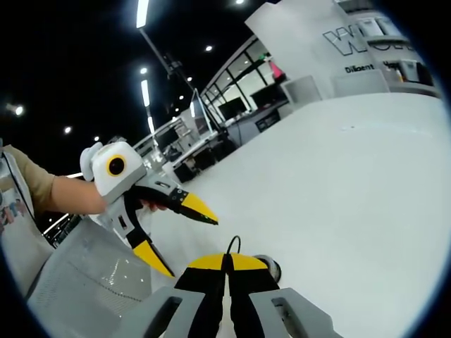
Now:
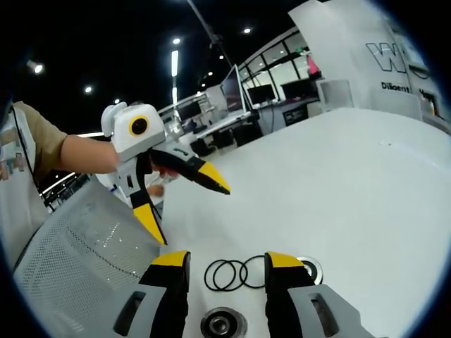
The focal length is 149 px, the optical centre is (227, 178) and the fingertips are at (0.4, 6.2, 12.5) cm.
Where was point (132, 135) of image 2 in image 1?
[112, 176]
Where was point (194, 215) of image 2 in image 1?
[189, 239]
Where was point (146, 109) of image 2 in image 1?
[120, 147]
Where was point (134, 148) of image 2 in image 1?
[117, 188]
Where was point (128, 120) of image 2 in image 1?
[104, 162]
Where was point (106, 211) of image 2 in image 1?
[104, 249]
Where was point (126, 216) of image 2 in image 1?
[124, 251]
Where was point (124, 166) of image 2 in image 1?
[113, 207]
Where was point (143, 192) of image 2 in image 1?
[138, 230]
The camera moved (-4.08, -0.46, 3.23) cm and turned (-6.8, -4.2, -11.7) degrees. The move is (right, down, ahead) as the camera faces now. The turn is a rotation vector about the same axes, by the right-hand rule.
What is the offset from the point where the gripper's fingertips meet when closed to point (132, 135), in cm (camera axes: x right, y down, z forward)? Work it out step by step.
Match in image 1: (112, 176)
Lens distortion: too large to triangulate
Depth by eye ≈ 14.9 cm
Right of the camera ≈ -11.4 cm
Down from the camera ≈ -5.2 cm
From the fingertips = (right, down, depth) - fingertips = (-11.4, -5.2, 14.9) - (0.4, 6.2, 12.5) = (-11.8, -11.4, 2.4) cm
Between the fingers? no
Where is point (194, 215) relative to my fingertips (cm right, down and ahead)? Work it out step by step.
Match in image 1: (189, 239)
Lens distortion: too large to triangulate
Depth by eye ≈ 28.7 cm
Right of the camera ≈ -6.6 cm
Down from the camera ≈ 7.4 cm
From the fingertips = (right, down, depth) - fingertips = (-6.6, 7.4, 28.7) - (0.4, 6.2, 12.5) = (-7.0, 1.2, 16.2) cm
Between the fingers? no
